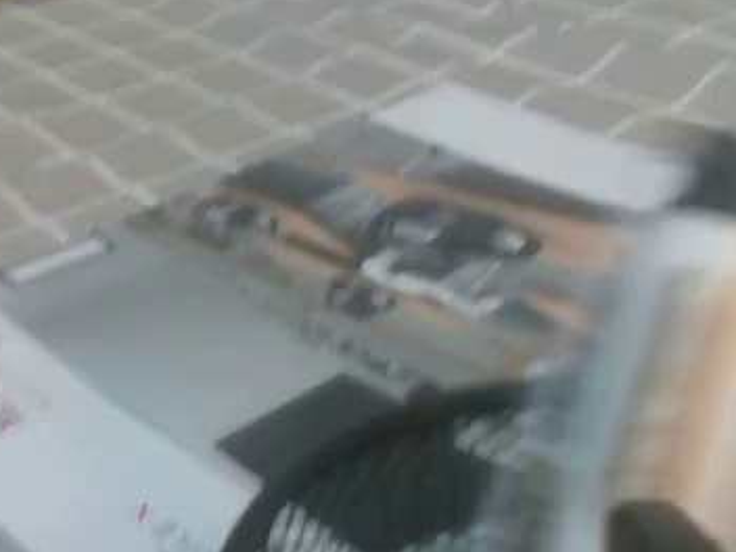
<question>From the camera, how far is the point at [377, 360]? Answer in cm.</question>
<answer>36.6 cm</answer>
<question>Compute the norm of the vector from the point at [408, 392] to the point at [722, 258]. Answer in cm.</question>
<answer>21.1 cm</answer>
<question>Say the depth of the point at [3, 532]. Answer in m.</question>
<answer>0.307 m</answer>
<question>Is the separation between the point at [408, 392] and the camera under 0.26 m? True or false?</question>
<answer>false</answer>
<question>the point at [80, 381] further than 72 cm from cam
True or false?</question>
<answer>false</answer>
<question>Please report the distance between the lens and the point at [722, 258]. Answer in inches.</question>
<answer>5.7 in</answer>
